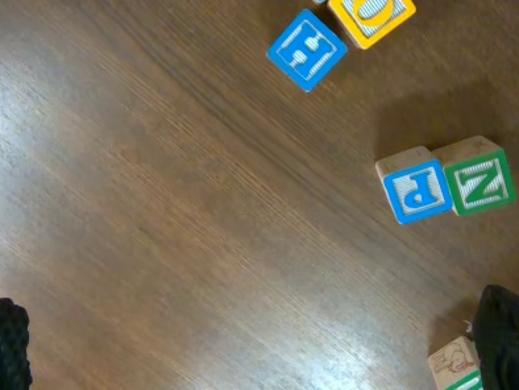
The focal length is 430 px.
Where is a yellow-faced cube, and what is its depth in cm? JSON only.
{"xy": [370, 4], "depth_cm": 20.5}
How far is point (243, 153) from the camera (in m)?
0.268
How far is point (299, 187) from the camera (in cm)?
26.9
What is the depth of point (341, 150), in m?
0.257
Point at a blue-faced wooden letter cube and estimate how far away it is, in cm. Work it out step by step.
Pixel: (411, 174)
Edges: (403, 151), (425, 216)
Size in the image = sqrt((425 - 403)^2 + (216 - 151)^2) = 69 px
Actual size ≈ 3.8 cm
Depth = focal length * actual size / size in the image = 430 * 3.8 / 69 = 23.7 cm
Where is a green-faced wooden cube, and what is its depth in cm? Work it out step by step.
Pixel: (472, 160)
Edges: (465, 140), (488, 208)
Size in the image = sqrt((488 - 465)^2 + (208 - 140)^2) = 72 px
Actual size ≈ 3.9 cm
Depth = focal length * actual size / size in the image = 430 * 3.9 / 72 = 23.3 cm
